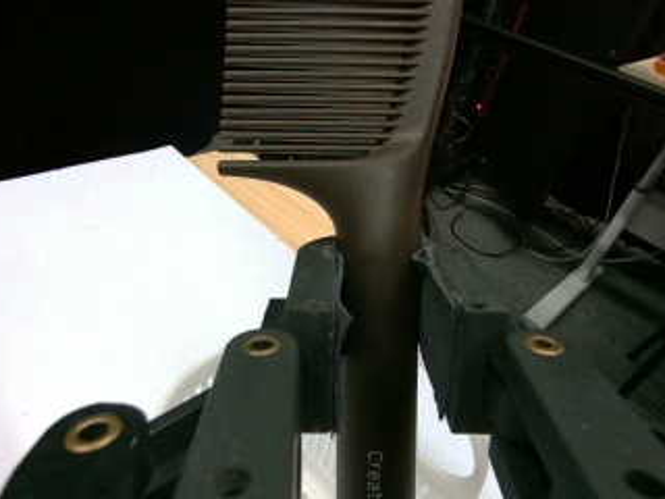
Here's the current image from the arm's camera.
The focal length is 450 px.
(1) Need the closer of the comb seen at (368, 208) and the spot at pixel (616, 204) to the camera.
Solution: The comb seen at (368, 208)
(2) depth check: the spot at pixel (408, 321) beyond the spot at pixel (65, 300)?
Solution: No
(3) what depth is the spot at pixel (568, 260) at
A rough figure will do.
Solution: 1.64 m
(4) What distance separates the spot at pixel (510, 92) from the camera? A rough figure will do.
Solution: 1.72 m
